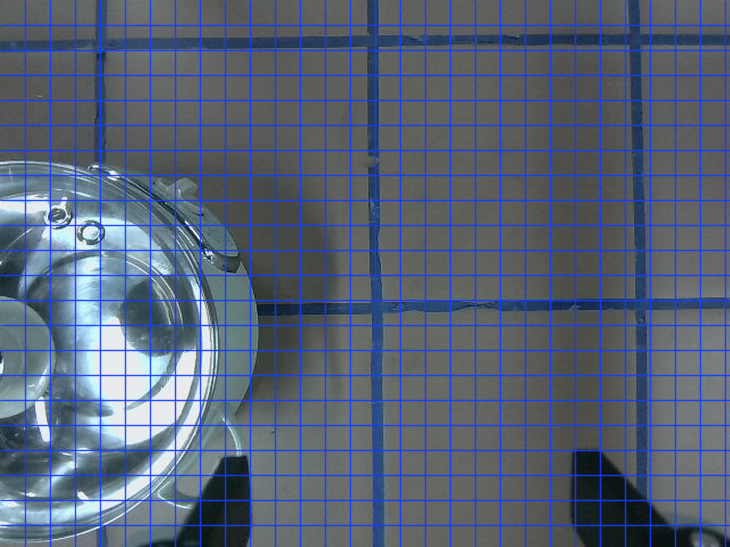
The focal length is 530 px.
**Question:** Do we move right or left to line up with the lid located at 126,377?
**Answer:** left

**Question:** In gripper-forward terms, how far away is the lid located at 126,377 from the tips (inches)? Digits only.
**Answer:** 9.4

